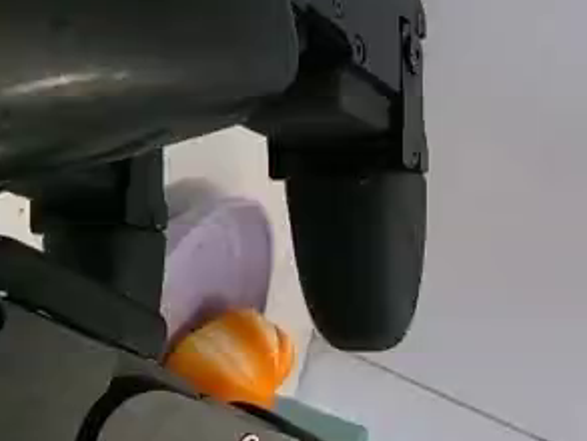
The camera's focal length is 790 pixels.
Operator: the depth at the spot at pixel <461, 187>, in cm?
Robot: It's about 63.9 centimetres away.
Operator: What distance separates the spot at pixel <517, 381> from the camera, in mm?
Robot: Estimated at 661 millimetres.
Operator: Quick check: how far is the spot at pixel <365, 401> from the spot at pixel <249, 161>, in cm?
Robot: Looks like 35.0 centimetres.
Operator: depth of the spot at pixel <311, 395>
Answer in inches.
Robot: 30.8 inches from the camera.
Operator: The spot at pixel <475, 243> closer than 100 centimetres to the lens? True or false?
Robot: True.
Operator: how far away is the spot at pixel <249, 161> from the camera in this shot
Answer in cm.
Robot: 48.6 centimetres.
